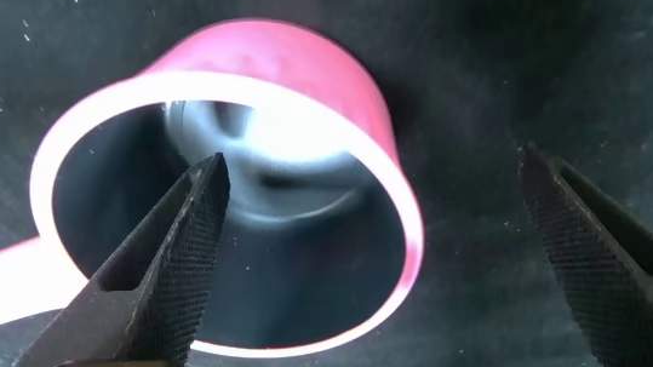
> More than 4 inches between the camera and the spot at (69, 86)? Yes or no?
yes
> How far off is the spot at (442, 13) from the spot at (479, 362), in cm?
18.8
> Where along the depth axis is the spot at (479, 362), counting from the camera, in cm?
21.4
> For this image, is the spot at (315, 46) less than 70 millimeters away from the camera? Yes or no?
no
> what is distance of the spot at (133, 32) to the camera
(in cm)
11.5
